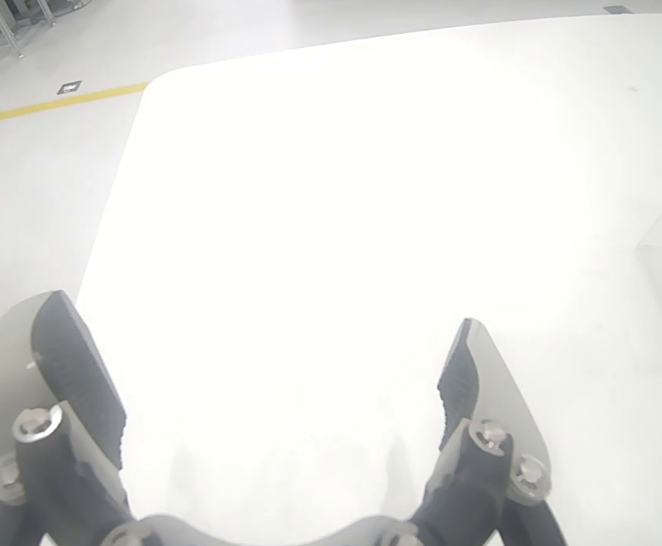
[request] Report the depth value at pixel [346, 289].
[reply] Looks like 26.3 centimeters.
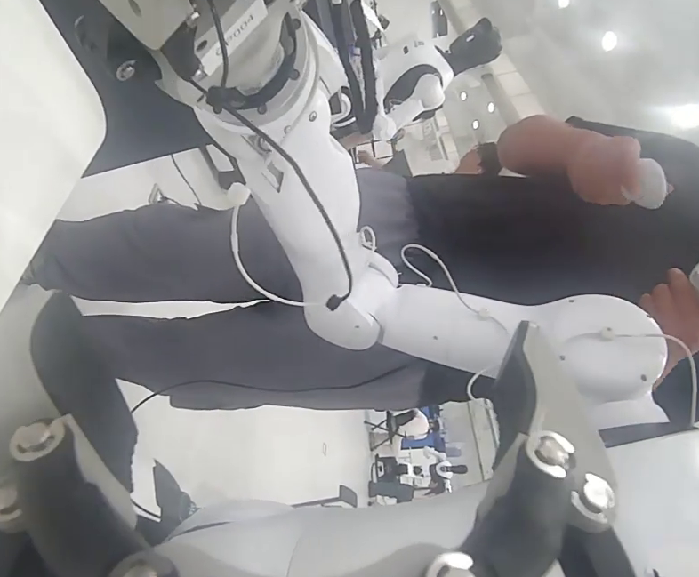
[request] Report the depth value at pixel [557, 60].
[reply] Looks like 543.5 centimeters.
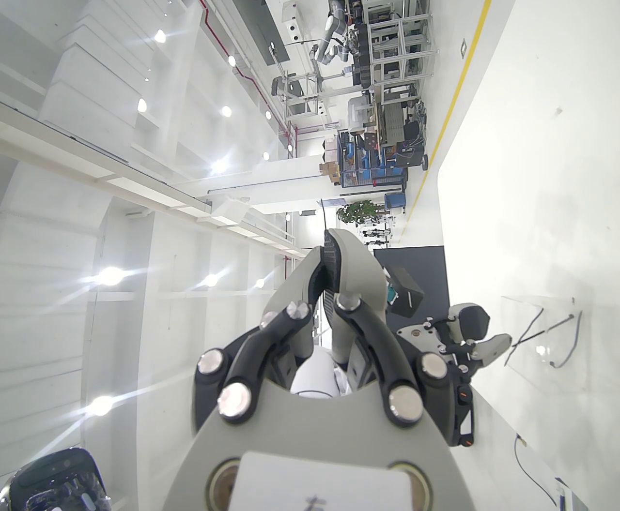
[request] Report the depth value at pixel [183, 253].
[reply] Looks like 350.1 centimeters.
